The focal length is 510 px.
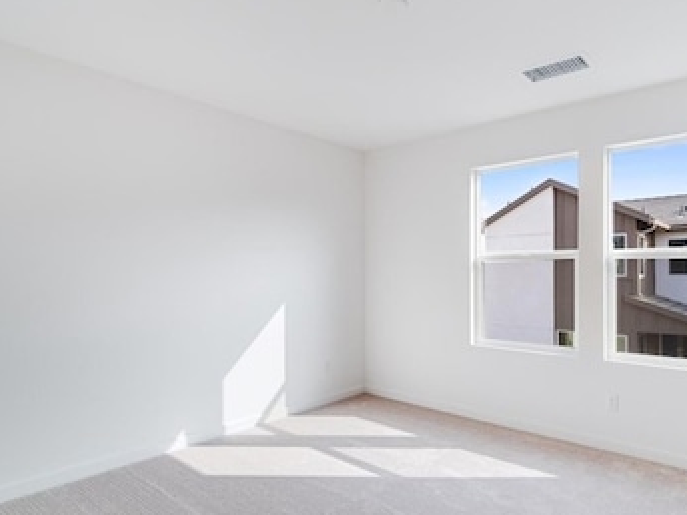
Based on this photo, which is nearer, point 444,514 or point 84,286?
point 444,514

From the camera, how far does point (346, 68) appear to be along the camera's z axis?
3198 millimetres

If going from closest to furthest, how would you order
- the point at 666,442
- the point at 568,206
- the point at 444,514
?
1. the point at 444,514
2. the point at 666,442
3. the point at 568,206

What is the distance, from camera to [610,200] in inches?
140

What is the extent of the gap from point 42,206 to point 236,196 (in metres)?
1.36

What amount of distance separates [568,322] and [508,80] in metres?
1.92

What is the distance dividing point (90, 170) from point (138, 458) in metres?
1.92

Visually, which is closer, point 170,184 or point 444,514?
point 444,514

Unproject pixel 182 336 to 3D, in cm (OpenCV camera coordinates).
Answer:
(-115, 57, 389)

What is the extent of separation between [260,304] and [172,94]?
69.2 inches

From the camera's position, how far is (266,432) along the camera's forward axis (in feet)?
13.6

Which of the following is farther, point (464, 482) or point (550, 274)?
point (550, 274)

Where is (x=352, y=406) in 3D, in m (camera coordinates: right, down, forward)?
(0.11, 1.39, 4.79)

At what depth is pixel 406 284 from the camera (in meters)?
4.94

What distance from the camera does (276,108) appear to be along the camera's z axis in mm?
4039

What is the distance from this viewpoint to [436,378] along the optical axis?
4652mm

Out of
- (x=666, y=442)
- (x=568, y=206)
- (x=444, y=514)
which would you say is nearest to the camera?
(x=444, y=514)

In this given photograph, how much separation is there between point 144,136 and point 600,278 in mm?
3395

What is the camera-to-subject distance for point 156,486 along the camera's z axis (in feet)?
10.5

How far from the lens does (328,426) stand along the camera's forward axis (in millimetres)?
4223

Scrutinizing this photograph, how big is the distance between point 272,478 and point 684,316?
2905mm

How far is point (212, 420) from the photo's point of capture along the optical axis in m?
4.03

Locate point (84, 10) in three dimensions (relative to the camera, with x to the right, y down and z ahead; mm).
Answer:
(-1260, -1225, 2661)
